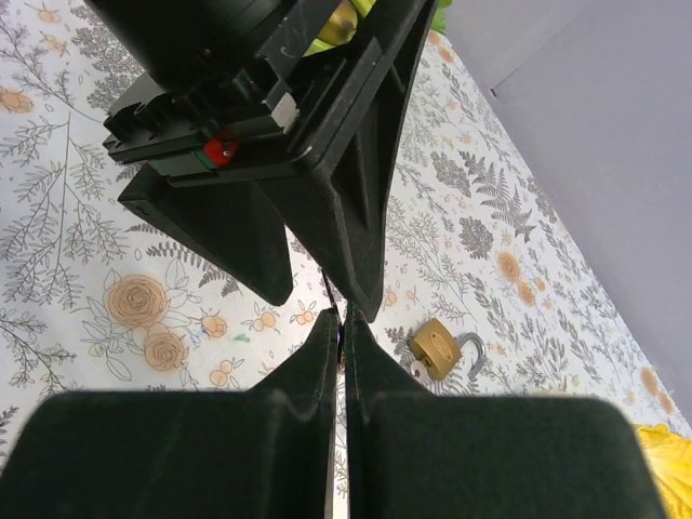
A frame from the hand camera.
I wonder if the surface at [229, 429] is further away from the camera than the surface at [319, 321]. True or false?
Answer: false
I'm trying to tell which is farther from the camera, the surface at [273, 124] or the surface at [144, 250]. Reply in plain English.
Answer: The surface at [144, 250] is further.
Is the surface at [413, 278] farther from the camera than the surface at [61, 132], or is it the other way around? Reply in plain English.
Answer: The farther one is the surface at [413, 278].
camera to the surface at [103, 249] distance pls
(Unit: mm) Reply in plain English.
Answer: 303 millimeters or so.
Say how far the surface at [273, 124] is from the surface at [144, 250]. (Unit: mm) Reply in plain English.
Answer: About 256 millimeters, straight-line.
